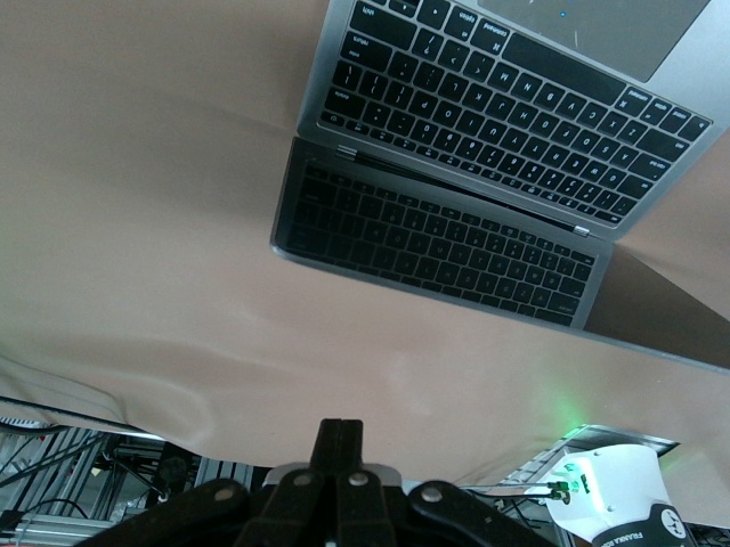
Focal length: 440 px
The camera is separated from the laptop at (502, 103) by 32 centimetres.
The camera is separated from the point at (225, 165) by 35 centimetres.
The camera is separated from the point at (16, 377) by 53 centimetres.
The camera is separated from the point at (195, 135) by 33 centimetres.
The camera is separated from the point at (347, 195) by 36 centimetres.
